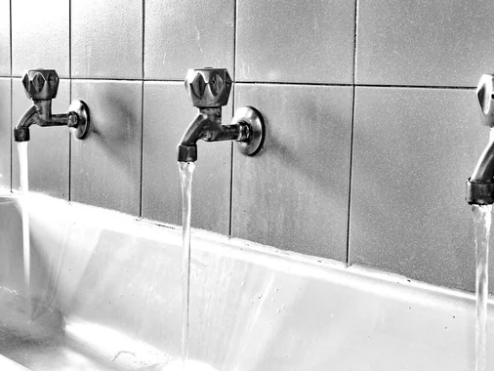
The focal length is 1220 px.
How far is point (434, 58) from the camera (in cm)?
96.2
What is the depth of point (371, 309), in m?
0.997
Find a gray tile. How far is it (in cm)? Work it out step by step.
Location: (420, 186)
Edges: (398, 89), (441, 284)
Size in pixels = sqrt((441 - 398)^2 + (284 - 89)^2) = 200 px
Actual size ≈ 16.2 cm
Depth = focal length * actual size / size in pixels = 1220 * 16.2 / 200 = 98.8 cm
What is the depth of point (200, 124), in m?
1.033
